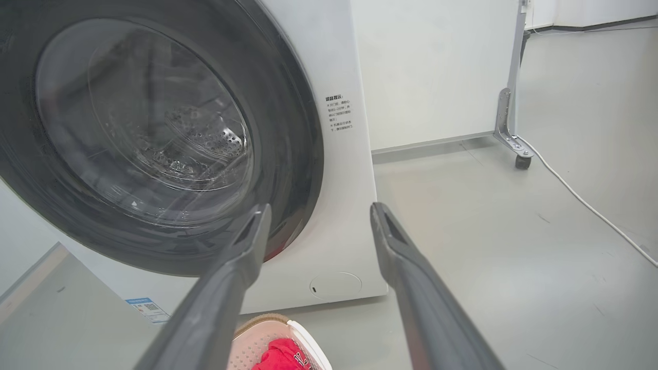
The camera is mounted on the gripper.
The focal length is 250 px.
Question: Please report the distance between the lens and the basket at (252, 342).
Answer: 48.5 centimeters

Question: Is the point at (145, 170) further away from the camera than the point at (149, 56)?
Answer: yes

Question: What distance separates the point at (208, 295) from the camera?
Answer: 6.9 centimeters

